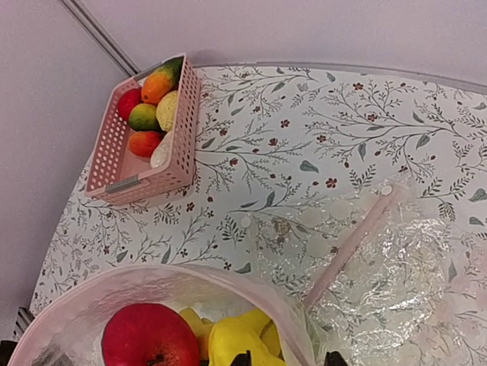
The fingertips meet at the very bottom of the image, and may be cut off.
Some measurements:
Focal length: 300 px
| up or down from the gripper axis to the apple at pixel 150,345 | Down. |
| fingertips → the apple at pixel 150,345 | 128 millimetres. |
